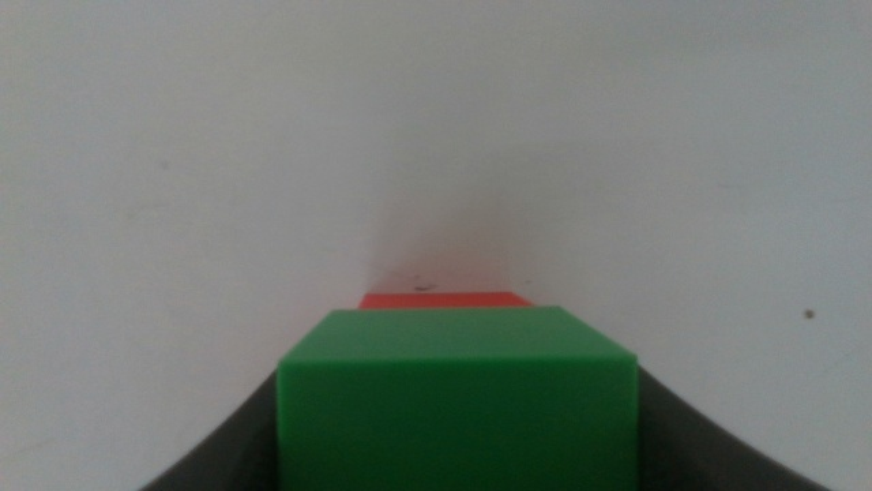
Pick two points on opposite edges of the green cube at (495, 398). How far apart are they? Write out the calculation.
True size ≈ 5.3 cm
Edges: (278, 398), (636, 398)
Size in the image = 636 - 278 = 358 px
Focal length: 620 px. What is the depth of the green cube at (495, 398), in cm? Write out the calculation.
Distance from the camera = focal length * true size / size in the image = 620 * 5.3 / 358 = 9.2 cm
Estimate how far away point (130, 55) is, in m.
0.189
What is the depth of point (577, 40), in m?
0.199
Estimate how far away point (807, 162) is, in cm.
20.5
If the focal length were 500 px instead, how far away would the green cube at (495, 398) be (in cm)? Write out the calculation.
Distance from the camera = focal length * true size / size in the image = 500 * 5.3 / 358 = 7.4 cm
